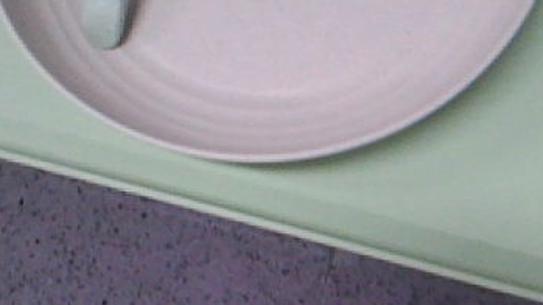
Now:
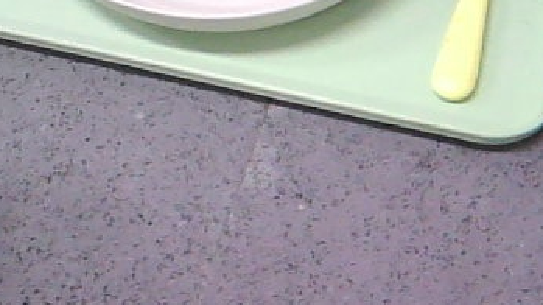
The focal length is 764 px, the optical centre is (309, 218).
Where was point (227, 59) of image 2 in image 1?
[278, 176]
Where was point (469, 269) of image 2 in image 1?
out of view
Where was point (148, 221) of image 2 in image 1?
out of view
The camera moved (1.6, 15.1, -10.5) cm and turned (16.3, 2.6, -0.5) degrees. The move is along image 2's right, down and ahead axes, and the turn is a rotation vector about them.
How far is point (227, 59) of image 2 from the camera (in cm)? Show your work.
Same point in image 1: (278, 176)
Lens distortion: small
With the camera's turn undone = (278, 176) rotated by (-16.3, -2.6, 0.5) degrees = (241, 396)
Parallax in y = 396 - 59 = 337 px
Pixels from centre = 396 - 218 = 178 px
Depth = (focal length × move down - pixels from centre × move ahead) / parallax = (764 × 15.1 - 178 × (-10.5)) / 337 = (11536.4 - (-1869)) / 337 = 13405.4 / 337 = 39.8 cm
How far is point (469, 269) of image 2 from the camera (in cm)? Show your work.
Same point in image 1: out of view, so can't triangulate
Estimated depth ≈ 33.9 cm
